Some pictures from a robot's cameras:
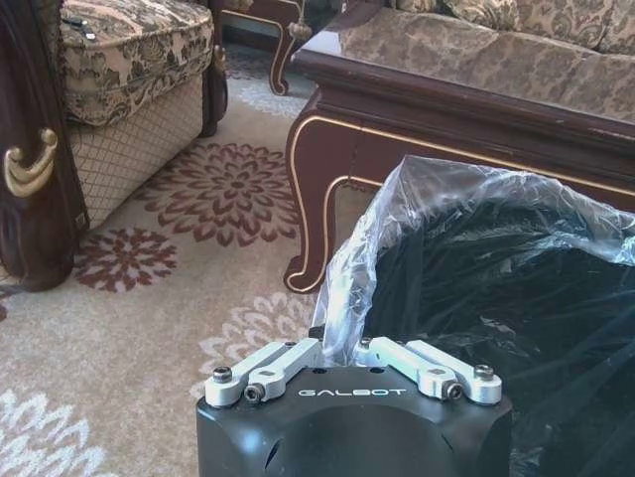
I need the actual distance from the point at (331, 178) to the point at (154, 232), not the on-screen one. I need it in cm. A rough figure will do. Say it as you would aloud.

Fifty-one centimetres

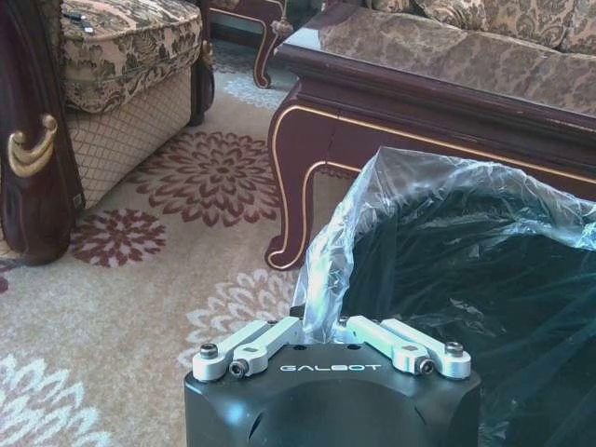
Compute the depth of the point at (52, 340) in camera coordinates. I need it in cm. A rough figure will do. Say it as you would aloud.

Sixty-six centimetres

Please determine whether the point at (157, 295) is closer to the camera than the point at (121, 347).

No

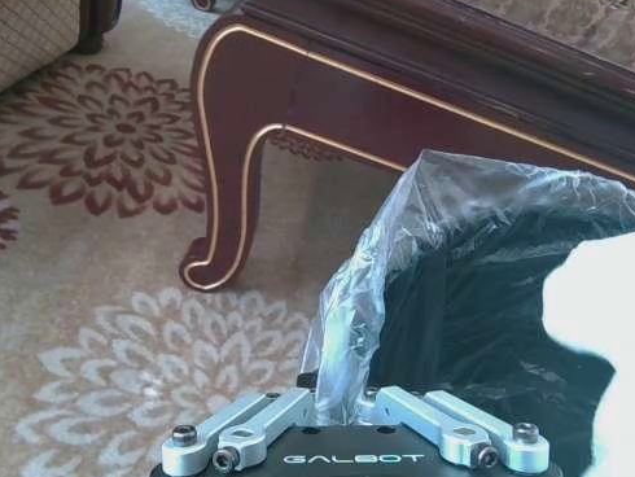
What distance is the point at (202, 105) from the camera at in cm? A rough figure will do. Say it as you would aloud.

Sixty-two centimetres

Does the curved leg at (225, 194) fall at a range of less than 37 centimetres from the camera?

No

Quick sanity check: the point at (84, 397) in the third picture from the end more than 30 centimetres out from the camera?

Yes

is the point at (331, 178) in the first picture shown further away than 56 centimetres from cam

Yes

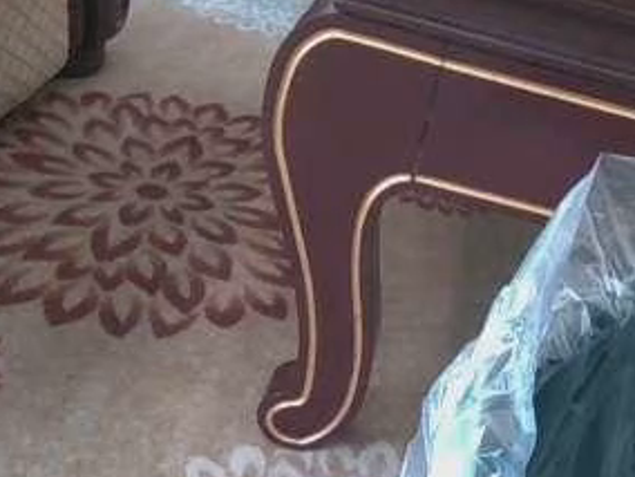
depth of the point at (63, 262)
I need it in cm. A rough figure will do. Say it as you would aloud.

One hundred three centimetres

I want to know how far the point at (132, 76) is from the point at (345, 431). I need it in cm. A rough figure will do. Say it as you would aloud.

Eighty centimetres

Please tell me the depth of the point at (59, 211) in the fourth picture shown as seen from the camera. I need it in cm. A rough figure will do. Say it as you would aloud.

One hundred eleven centimetres

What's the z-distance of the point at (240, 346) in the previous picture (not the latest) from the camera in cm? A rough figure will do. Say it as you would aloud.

Seventy-four centimetres

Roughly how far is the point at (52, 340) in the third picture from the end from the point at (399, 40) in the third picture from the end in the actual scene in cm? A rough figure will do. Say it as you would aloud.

Ninety-two centimetres

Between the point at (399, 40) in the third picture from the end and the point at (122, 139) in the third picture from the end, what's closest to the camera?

The point at (399, 40) in the third picture from the end

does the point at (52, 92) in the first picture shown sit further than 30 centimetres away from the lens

Yes

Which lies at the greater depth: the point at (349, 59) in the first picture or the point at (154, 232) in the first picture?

The point at (154, 232) in the first picture

